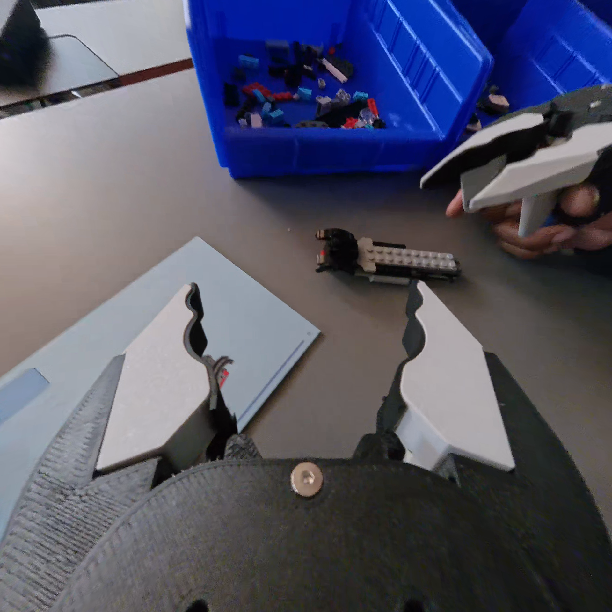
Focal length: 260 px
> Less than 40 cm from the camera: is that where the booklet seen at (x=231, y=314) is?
Yes.
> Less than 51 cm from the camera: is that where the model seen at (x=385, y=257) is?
Yes.
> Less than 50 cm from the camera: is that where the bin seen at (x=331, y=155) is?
Yes.
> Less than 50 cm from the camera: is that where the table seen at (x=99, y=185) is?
Yes.
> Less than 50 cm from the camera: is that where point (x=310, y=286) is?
Yes.
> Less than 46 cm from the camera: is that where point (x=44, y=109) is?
Yes.
